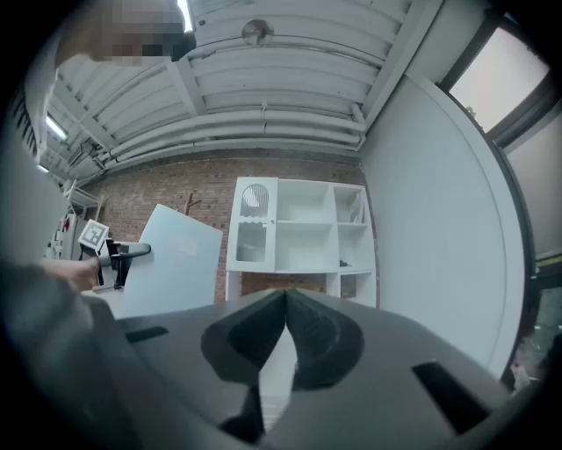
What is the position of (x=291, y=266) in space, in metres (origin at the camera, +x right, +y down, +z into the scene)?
(0.057, 0.330, 1.001)

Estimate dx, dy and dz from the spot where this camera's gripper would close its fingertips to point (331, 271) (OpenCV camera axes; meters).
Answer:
(0.303, 0.238, 0.666)

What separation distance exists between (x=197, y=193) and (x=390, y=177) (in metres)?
1.906

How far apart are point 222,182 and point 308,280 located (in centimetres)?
124.6

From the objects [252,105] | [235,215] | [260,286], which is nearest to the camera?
[235,215]

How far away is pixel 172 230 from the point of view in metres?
0.316

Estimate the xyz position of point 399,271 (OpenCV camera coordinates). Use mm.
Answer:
(978, 398, 882)

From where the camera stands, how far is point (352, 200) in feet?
3.478

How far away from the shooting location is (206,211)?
1167 millimetres

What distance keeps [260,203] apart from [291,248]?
428 millimetres

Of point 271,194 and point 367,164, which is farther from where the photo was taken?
point 367,164

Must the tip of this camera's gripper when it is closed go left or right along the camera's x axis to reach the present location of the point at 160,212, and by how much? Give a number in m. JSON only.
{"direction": "left", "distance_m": 0.353}

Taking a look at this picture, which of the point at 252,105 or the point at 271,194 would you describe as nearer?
the point at 271,194

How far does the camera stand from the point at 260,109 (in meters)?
1.047

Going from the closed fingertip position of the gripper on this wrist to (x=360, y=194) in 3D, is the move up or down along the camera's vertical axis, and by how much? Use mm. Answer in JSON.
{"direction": "up", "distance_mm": 282}

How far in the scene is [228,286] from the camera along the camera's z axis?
2.412 feet

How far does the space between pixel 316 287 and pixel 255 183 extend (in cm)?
95.4

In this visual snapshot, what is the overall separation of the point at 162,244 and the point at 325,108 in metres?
1.812

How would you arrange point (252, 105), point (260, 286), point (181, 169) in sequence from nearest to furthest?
point (260, 286) < point (252, 105) < point (181, 169)

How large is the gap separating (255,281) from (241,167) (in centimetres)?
114.0

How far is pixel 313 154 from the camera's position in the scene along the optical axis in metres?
1.408

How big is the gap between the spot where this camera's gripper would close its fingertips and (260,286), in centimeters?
103.7

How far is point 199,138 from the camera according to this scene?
45.18 inches

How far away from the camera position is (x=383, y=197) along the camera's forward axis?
1121 millimetres

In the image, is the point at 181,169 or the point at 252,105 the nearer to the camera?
the point at 252,105

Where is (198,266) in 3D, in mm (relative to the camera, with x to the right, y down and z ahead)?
(-252, 125, 342)

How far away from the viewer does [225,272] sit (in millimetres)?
1027
